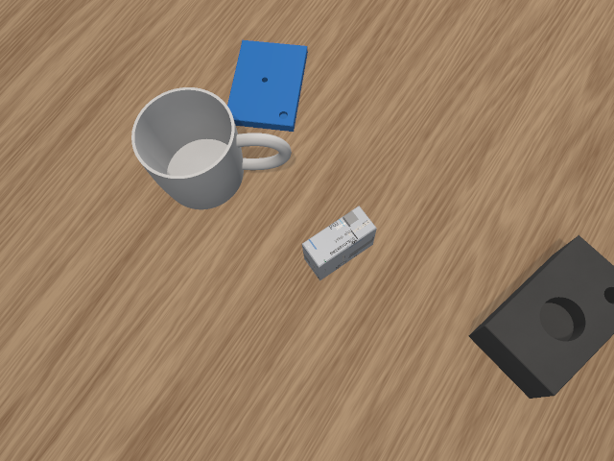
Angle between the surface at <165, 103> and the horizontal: 90°
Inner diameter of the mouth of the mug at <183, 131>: 0.074 metres
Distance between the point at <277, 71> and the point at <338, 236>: 0.183 metres
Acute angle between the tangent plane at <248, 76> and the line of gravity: 90°
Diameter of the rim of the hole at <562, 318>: 0.031 metres
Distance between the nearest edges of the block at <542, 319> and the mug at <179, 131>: 0.195 metres
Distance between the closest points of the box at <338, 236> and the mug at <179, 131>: 0.068 metres
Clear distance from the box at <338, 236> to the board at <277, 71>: 0.105 metres
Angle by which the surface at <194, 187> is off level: 89°
